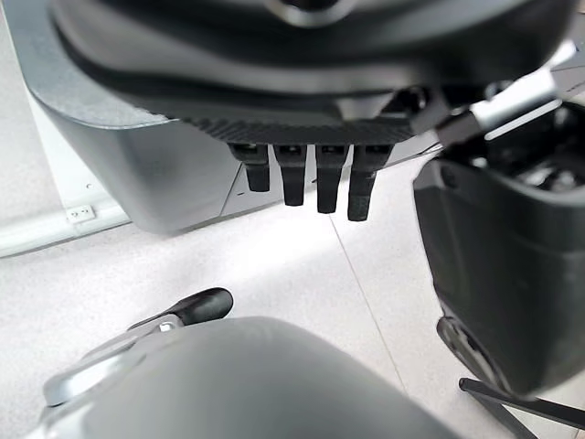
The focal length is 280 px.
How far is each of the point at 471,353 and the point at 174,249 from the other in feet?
1.850

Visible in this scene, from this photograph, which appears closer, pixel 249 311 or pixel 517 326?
pixel 517 326

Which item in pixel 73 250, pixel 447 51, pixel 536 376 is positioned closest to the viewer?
pixel 447 51

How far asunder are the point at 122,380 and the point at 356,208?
198 mm

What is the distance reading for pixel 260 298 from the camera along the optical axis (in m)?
0.592

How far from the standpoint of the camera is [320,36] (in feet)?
0.141

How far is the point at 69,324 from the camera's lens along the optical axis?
1.600 ft

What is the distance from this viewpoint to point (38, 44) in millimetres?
175

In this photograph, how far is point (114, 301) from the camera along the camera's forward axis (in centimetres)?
51.4

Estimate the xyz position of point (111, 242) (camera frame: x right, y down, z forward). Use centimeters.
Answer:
(-36.5, 2.4, 52.3)

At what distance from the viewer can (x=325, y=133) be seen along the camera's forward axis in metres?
0.066

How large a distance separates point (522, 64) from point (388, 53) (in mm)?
23

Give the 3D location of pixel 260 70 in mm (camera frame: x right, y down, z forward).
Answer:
(-8, -27, 46)

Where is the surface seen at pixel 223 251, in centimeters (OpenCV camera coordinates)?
(-17.3, 4.4, 58.1)

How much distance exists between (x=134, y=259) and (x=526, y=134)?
0.606 m

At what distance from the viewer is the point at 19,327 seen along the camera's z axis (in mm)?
466

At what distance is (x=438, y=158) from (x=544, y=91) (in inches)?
0.79

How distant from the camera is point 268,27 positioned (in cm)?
4.2

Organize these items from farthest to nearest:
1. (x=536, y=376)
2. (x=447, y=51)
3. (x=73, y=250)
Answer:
(x=73, y=250), (x=536, y=376), (x=447, y=51)

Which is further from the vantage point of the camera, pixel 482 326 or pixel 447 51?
pixel 482 326

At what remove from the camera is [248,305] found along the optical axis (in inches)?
22.90

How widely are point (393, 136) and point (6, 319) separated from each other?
0.678 m

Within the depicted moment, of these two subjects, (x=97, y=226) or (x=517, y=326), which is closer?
(x=517, y=326)
